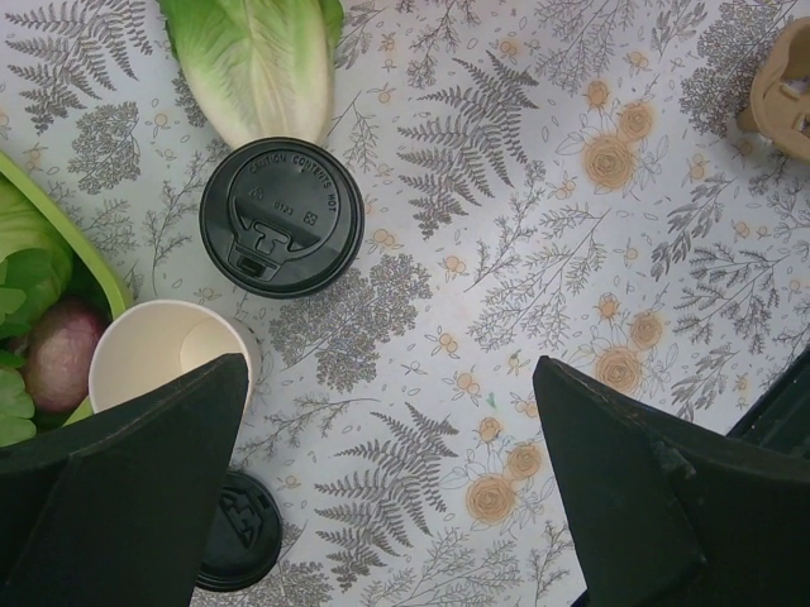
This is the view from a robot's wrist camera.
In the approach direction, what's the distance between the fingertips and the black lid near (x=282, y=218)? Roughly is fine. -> Still 13 centimetres.
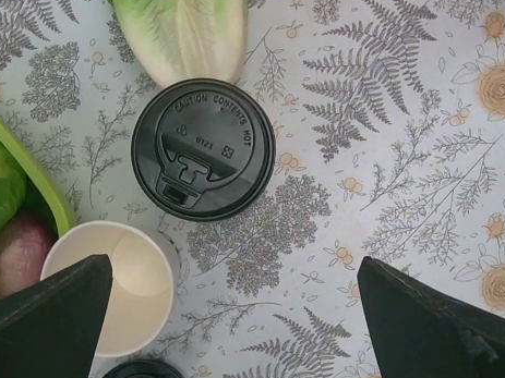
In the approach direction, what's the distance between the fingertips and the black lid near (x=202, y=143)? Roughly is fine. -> Still 12 centimetres.
